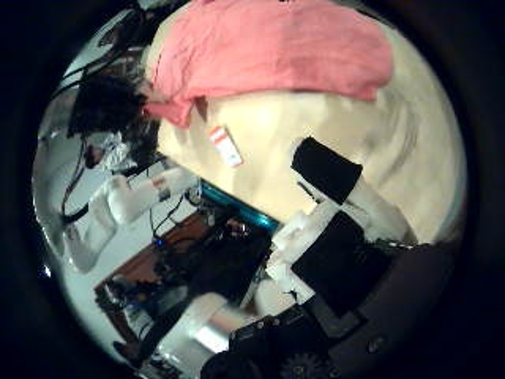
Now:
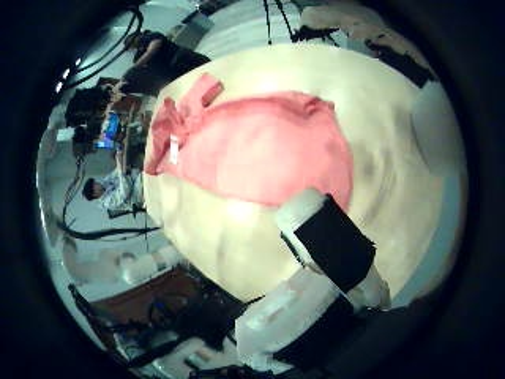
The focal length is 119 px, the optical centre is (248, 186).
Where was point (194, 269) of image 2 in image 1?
[208, 196]
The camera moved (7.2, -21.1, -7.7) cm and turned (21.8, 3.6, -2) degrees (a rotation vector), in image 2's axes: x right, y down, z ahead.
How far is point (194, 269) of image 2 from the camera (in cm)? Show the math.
Match in image 1: (208, 196)
Lens distortion: too large to triangulate
Depth by eye ≈ 48.7 cm
